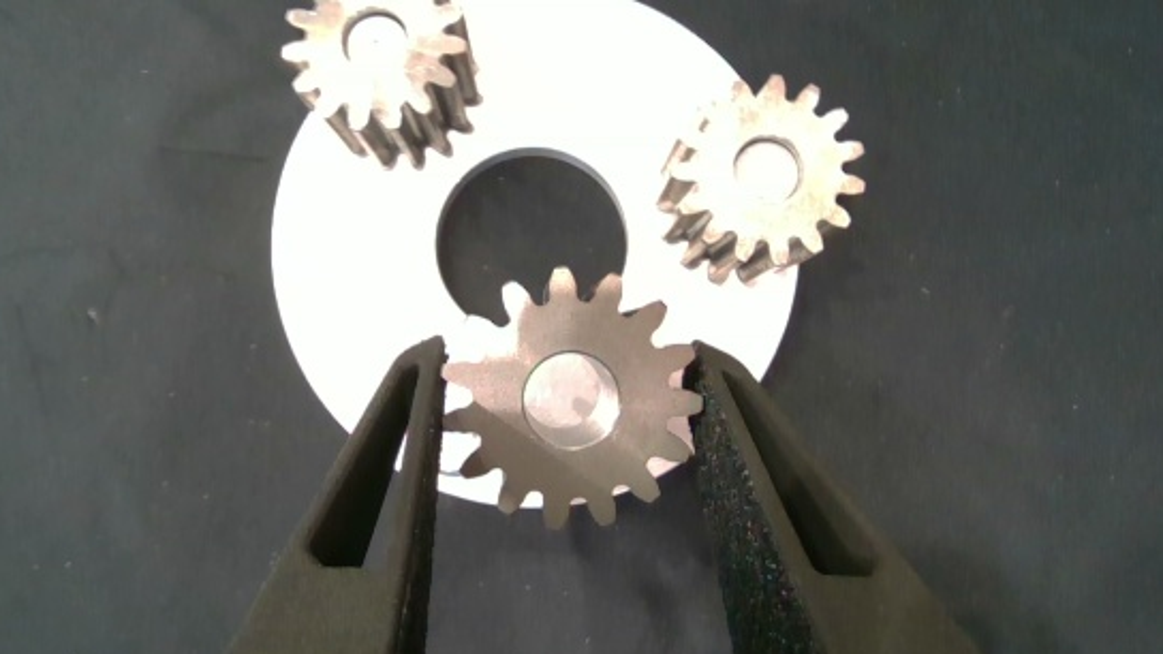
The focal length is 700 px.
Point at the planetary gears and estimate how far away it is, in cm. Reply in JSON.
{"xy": [567, 411], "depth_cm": 11.4}
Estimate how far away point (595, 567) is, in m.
0.19
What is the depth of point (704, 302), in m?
0.18
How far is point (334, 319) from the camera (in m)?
0.18
